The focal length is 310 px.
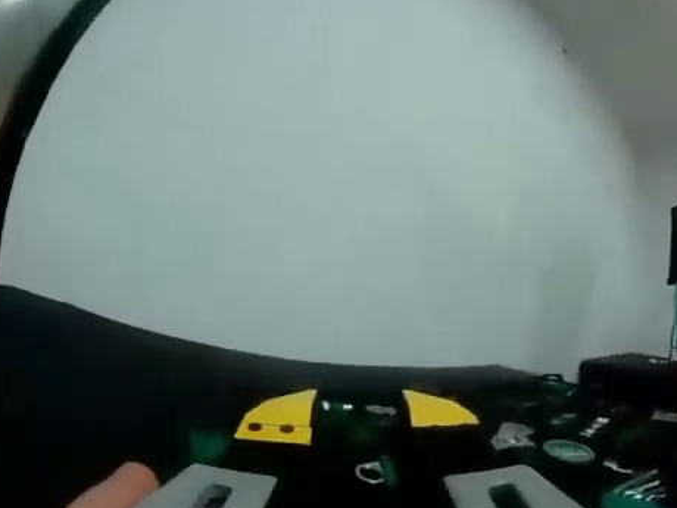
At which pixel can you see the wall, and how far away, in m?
(325,165), 0.556 m

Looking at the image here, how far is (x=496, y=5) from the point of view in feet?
2.51

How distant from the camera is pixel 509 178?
29.76 inches

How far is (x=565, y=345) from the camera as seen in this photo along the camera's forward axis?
3.065 ft

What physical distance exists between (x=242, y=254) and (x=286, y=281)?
0.297 ft

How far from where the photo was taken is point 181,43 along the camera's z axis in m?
0.43

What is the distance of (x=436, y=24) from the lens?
2.146 ft

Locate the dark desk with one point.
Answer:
(61, 373)

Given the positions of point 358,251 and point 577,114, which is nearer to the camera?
point 358,251

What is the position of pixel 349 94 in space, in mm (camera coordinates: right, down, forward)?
(18, -318, 568)

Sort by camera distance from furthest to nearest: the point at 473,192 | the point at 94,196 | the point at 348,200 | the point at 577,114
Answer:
the point at 577,114 > the point at 473,192 > the point at 348,200 > the point at 94,196

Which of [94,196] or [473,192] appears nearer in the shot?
[94,196]

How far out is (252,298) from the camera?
511mm

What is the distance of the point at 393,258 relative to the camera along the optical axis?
616 mm

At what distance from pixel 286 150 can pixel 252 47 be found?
0.23 meters

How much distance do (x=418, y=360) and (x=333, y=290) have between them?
0.862ft

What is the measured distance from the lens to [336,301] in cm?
57.0

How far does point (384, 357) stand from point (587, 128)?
136.8 centimetres

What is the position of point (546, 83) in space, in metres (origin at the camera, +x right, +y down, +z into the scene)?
(0.784, -0.661, 0.863)
